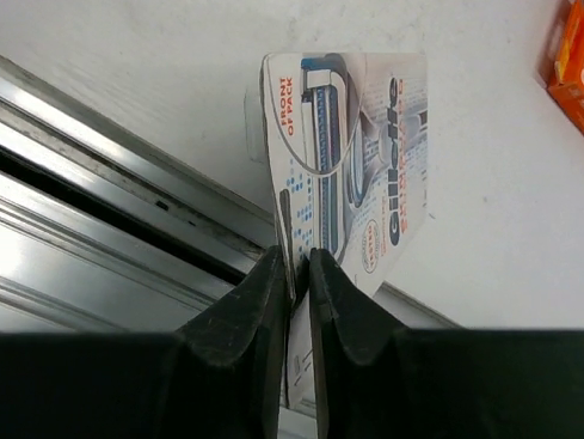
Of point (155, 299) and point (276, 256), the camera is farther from point (155, 299).
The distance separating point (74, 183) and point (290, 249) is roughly 5 inches.
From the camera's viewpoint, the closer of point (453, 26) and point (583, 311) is point (453, 26).
